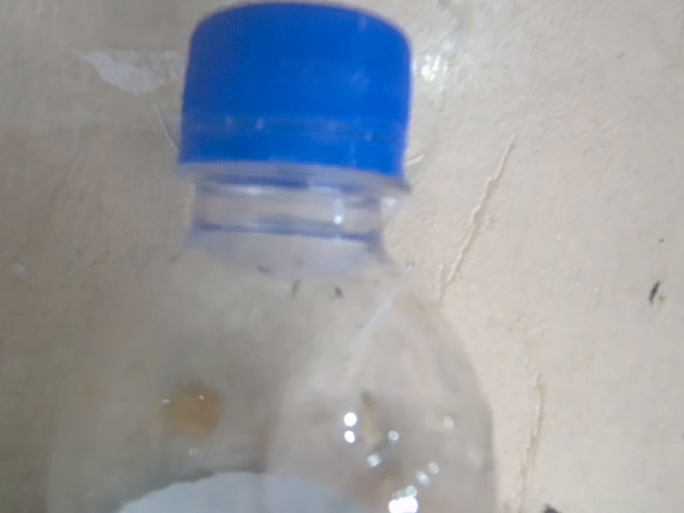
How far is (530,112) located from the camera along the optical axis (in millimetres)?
141

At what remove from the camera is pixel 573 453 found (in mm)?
158

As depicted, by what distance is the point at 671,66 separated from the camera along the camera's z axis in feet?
0.534

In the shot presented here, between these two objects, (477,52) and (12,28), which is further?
(477,52)

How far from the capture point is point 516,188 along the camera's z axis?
0.140 meters

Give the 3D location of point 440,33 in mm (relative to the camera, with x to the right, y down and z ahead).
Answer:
(20, -45, 127)

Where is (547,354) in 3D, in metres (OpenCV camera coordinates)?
(0.052, 0.025, 0.150)

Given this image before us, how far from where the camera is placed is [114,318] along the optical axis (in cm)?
9.5

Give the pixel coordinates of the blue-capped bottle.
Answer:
(269, 417)

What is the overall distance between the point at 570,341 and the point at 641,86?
64 mm

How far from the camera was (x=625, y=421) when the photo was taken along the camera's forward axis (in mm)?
167

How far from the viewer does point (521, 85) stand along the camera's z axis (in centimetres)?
13.9

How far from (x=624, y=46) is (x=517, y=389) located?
0.282 ft

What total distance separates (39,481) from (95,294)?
35 mm

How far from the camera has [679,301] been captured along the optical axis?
0.173 meters

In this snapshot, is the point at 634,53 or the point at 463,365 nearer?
the point at 463,365
